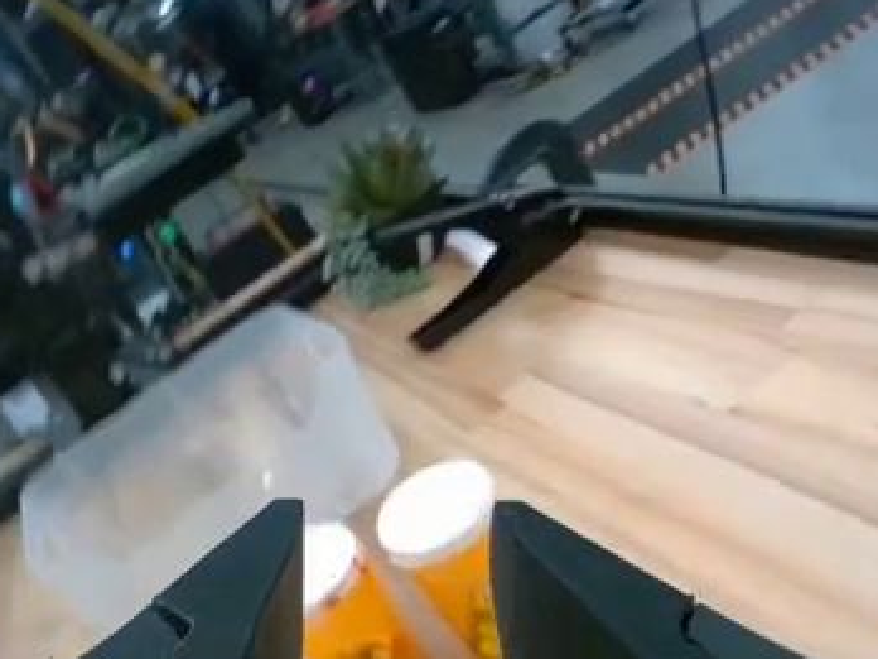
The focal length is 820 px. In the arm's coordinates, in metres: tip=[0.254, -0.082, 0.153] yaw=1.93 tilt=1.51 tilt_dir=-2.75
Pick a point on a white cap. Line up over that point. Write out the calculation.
White cap: pixel (440, 503)
Spot straight below the gripper: below the picture
Error right in the picture ≈ -0.023 m
Error up in the picture ≈ 0.156 m
Picture right, in the arm's axes = (cos(yaw), sin(yaw)) = (cos(1.93), sin(1.93)) = (-0.352, 0.936)
Picture up, in the arm's axes = (-sin(yaw), cos(yaw)) = (-0.936, -0.352)
Move = error right × picture right + error up × picture up = -0.023 × (-0.352, 0.936) + 0.156 × (-0.936, -0.352) = (-0.138, -0.076) m
Goal = tip + move = (0.254, -0.082) + (-0.138, -0.076) = (0.116, -0.158) m
Distance to move = √((-0.138)² + (-0.076)²) = 0.158 m
Lined up to begin with (within 0.02 m)? 0.158 ≥ 0.02, so no
